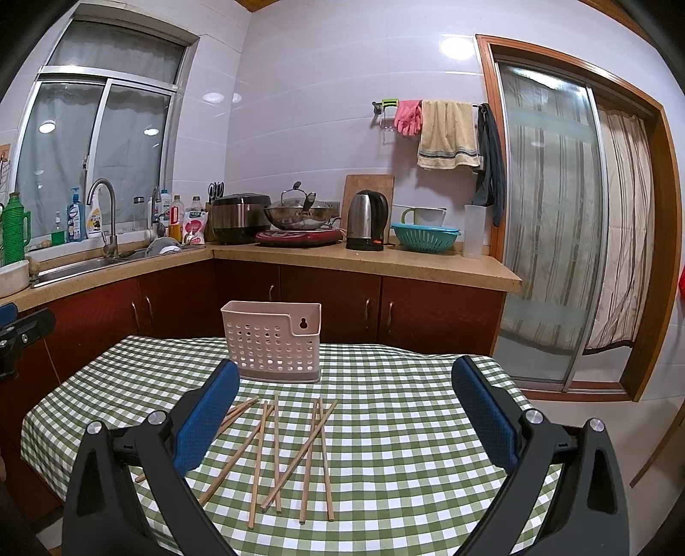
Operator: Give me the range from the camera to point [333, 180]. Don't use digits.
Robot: one hundred thirty-five centimetres
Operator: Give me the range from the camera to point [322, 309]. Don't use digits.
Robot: eighty-eight centimetres
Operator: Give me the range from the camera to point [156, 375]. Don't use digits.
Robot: forty-four centimetres
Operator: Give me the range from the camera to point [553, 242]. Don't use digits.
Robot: one hundred eighteen centimetres
